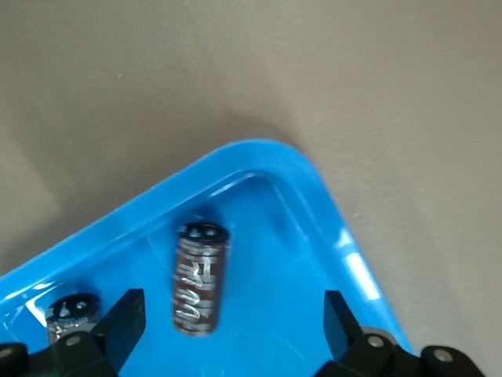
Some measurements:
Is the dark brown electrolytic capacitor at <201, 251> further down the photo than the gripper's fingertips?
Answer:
no
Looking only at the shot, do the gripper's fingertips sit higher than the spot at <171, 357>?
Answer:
yes
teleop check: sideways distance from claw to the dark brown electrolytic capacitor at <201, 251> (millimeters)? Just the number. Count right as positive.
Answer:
-17
